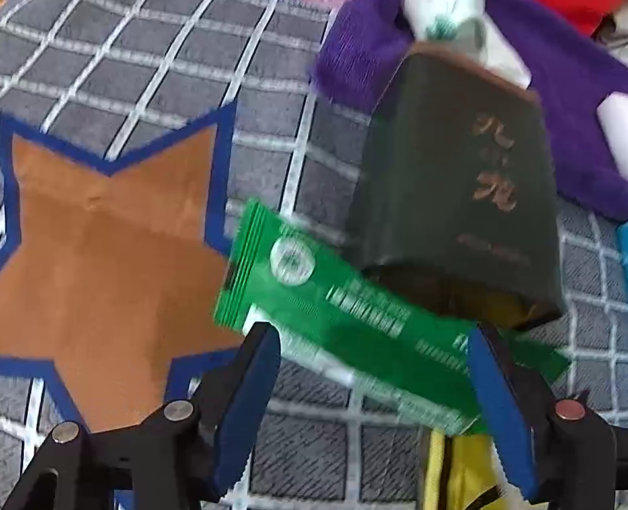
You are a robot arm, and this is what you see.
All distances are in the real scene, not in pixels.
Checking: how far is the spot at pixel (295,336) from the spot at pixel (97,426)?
3.4 inches
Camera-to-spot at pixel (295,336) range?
5.5 inches
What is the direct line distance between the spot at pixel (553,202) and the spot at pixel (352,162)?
4.0 inches
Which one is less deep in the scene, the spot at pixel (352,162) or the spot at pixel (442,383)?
The spot at pixel (442,383)
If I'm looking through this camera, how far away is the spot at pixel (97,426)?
5.0 inches
